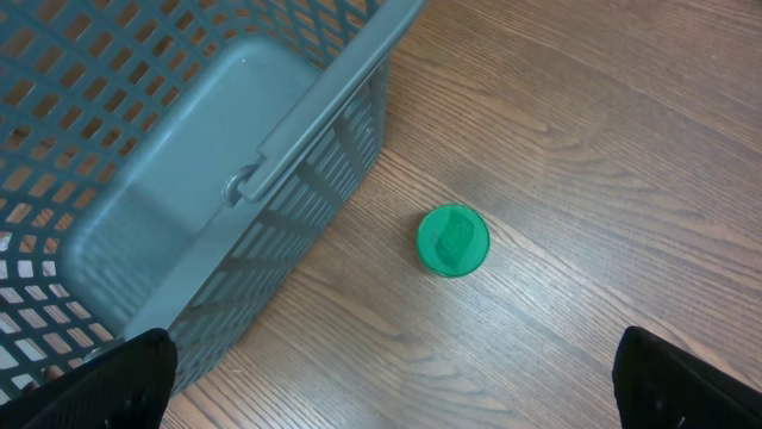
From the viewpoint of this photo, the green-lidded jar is 349 millimetres away.
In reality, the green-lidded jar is 65 millimetres wide.
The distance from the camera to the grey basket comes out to 445 millimetres.
